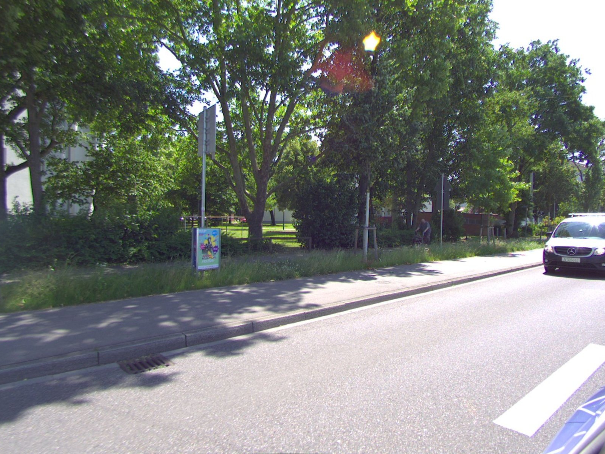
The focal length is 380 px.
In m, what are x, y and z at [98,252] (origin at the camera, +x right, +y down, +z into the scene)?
(-5.67, 0.68, 10.23)

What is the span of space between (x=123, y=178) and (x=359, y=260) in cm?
2132

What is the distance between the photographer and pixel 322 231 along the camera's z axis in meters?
16.7

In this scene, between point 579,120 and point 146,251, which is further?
point 579,120

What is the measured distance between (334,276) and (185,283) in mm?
3779

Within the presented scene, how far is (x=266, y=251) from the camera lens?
15.0m

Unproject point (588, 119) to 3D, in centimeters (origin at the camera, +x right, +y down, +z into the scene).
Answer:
(2310, -835, 3112)

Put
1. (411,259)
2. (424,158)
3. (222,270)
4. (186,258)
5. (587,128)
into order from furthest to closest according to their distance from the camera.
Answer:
(587,128) → (424,158) → (411,259) → (186,258) → (222,270)

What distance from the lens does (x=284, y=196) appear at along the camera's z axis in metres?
39.9

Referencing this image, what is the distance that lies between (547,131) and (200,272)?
3411cm

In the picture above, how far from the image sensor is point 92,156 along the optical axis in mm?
25430

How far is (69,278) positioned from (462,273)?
9411 mm

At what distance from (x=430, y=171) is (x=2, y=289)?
67.4 feet

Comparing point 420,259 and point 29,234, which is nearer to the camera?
point 29,234

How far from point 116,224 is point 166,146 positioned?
41.6 feet

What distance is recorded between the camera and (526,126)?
25.2m

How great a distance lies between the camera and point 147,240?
1138 centimetres

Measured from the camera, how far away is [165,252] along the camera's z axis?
11410mm

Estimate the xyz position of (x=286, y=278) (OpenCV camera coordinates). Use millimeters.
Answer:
(-384, 1178, 8943)

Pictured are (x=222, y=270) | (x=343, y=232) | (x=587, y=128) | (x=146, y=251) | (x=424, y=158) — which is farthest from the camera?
(x=587, y=128)

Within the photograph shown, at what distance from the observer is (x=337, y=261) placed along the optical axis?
10.6 metres

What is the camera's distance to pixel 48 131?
2176 cm

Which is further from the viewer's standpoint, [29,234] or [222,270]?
[29,234]
